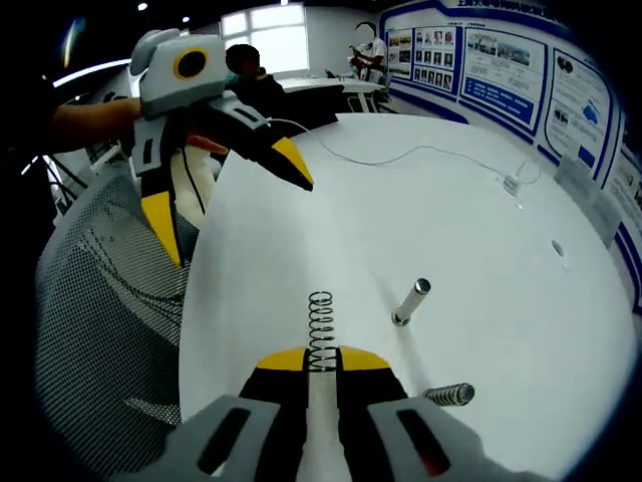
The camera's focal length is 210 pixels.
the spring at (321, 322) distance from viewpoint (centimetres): 17.7
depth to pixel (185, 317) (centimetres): 17.7
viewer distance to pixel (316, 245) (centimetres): 23.5
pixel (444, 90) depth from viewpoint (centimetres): 194.1
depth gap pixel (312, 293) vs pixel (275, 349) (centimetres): 3.0
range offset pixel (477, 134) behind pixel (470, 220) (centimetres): 35.2
